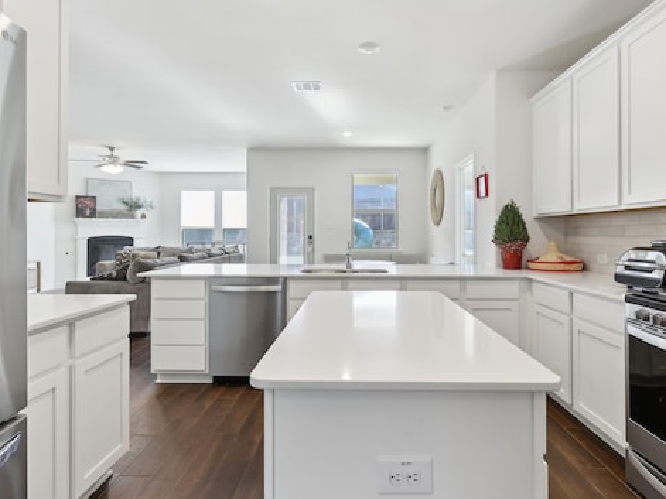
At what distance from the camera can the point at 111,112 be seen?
17.4 feet

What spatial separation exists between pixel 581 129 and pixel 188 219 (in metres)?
9.75

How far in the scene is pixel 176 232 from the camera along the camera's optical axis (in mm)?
10948

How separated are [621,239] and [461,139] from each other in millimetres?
2439

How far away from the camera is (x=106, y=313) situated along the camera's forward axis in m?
1.94

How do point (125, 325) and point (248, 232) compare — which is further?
point (248, 232)

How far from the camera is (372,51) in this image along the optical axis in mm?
3377

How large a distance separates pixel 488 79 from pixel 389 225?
381 centimetres

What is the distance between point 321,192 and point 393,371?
21.6ft

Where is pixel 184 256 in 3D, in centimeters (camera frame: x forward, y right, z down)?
(644, -224, 10)

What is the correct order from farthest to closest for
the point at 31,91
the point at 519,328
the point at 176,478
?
the point at 519,328 → the point at 176,478 → the point at 31,91

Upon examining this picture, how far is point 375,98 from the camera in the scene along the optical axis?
4589mm

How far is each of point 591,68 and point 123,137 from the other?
6.41m

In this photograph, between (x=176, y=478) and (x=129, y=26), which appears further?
(x=129, y=26)

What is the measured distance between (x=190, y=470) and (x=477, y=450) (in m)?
1.75

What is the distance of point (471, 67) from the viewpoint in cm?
368

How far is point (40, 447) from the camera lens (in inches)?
59.7

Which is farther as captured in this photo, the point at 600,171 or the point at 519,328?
the point at 519,328

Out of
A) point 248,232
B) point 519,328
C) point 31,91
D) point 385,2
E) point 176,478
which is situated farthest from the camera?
point 248,232

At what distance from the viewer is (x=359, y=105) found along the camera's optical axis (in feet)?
15.9

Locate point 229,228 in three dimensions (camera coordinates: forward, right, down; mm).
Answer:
(10932, -2651, -556)

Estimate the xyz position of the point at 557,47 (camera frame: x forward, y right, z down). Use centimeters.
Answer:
(324, 178, -160)

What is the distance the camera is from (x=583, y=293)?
2373 millimetres
